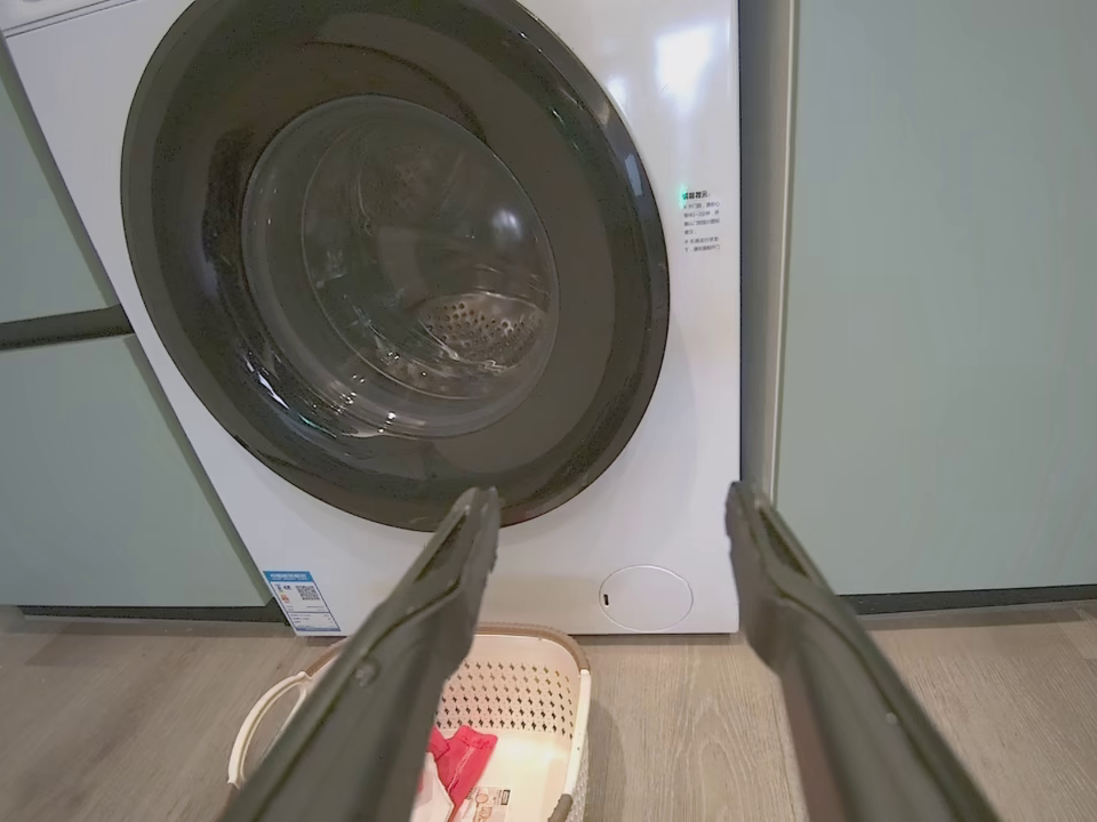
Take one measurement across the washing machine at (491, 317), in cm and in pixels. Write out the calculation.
True size ≈ 59.5 cm
Endpoints: (129, 317), (738, 317)
Size in the image = 738 - 129 = 609 px
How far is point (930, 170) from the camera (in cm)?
43.3
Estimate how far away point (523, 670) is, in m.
0.577
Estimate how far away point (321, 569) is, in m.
0.690
